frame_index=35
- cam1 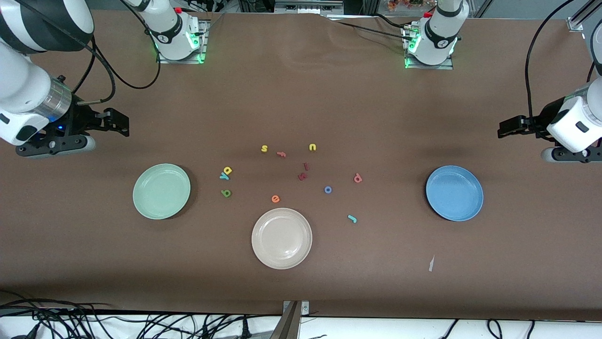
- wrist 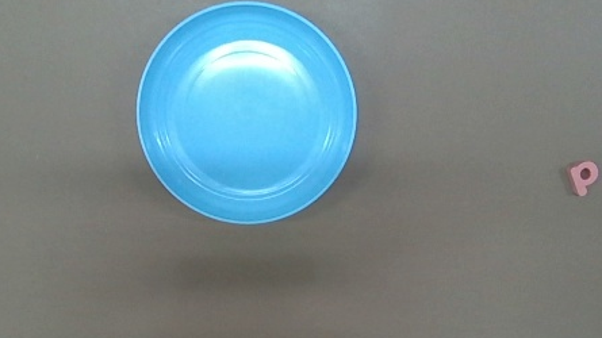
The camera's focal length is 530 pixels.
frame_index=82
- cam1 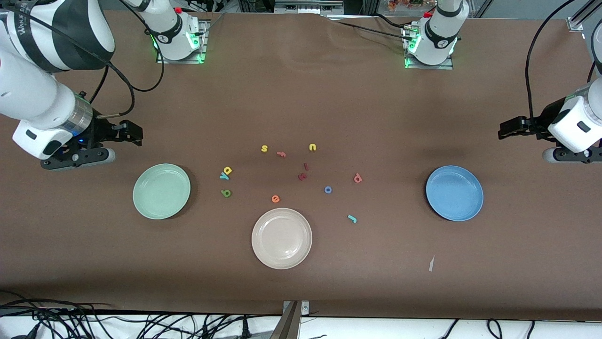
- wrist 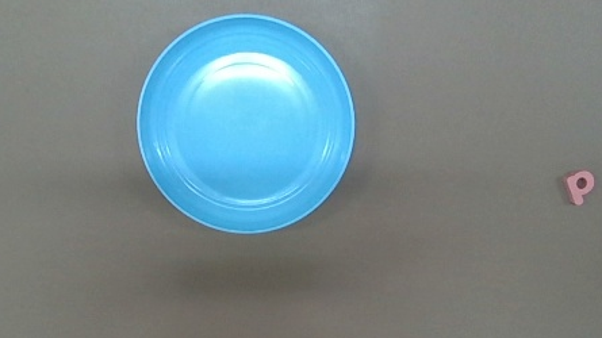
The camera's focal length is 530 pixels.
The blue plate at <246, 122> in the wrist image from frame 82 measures 19.8 centimeters across.
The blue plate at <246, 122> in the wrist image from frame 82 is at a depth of 49.4 centimeters.
